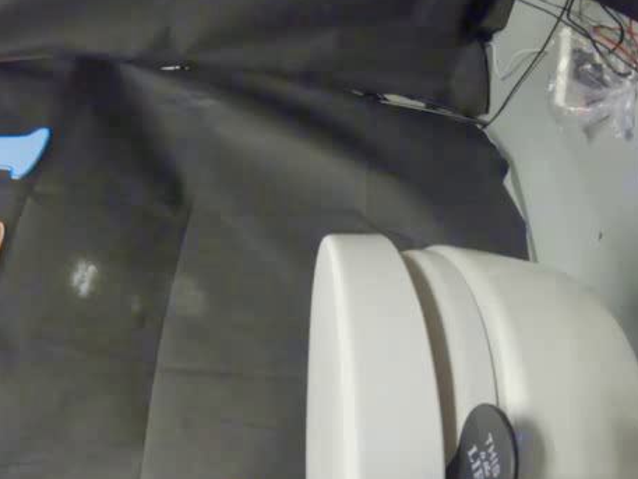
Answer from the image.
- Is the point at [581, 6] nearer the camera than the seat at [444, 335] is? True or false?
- False.
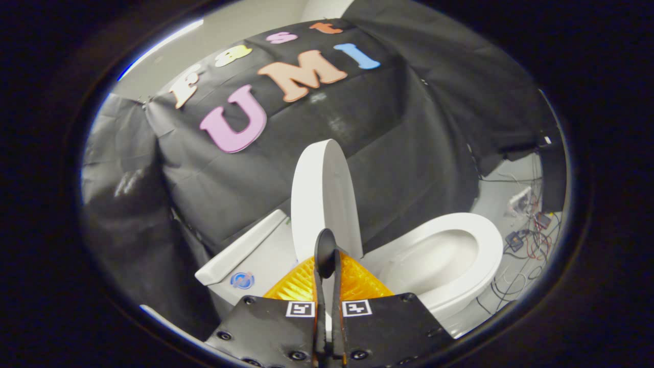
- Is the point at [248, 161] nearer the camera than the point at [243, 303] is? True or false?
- False.
